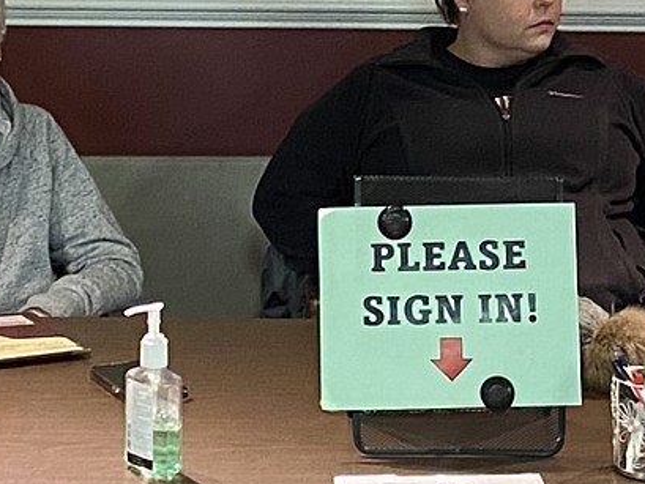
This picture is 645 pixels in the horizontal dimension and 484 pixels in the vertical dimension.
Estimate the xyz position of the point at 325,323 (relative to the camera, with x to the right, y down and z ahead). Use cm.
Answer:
(0, 8, 178)

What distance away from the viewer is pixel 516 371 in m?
1.77

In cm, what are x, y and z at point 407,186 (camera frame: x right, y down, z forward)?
(8, -5, 188)

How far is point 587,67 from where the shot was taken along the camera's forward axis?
3.17 meters

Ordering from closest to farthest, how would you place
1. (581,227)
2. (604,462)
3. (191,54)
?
(604,462), (581,227), (191,54)

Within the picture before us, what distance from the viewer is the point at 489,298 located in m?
1.78

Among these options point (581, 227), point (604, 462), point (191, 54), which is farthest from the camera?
point (191, 54)

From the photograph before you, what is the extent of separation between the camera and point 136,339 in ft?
7.49

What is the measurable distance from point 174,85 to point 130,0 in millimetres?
183

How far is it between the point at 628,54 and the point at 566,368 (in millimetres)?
1966

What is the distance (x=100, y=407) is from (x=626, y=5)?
6.30 ft

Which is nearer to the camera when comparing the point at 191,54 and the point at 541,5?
the point at 541,5

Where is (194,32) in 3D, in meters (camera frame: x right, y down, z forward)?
(-0.24, -0.40, 3.68)

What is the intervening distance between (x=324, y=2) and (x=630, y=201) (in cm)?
81

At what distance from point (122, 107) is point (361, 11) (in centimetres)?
50

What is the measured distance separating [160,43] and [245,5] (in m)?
0.18

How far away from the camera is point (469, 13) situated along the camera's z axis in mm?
3123

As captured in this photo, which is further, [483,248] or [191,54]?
[191,54]

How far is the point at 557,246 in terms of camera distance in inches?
70.3

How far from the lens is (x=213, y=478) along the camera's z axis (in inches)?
68.0

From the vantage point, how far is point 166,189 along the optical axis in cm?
356

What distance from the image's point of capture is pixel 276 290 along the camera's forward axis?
11.0 ft

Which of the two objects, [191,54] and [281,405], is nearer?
[281,405]
